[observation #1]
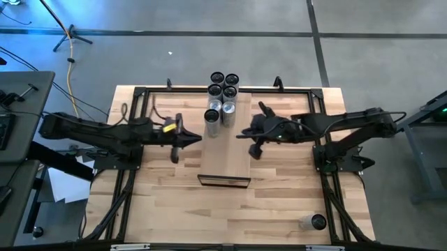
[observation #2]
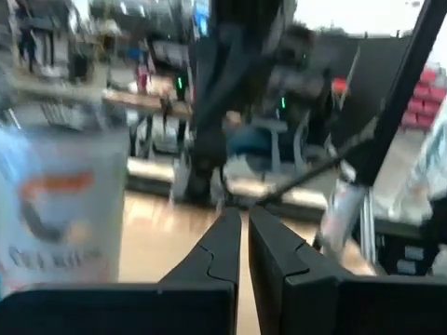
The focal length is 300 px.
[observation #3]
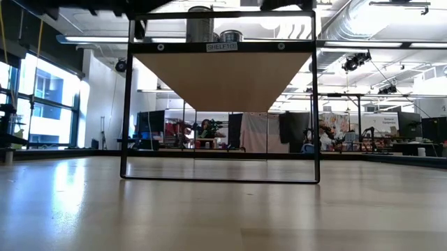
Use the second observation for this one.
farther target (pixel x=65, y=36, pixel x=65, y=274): Pixel x=65, y=36.
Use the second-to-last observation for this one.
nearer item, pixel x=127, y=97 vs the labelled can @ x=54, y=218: The labelled can @ x=54, y=218.
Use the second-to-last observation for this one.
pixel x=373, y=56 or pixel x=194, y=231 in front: Pixel x=194, y=231.
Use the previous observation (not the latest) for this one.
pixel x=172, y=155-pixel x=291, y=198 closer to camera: Pixel x=291, y=198.
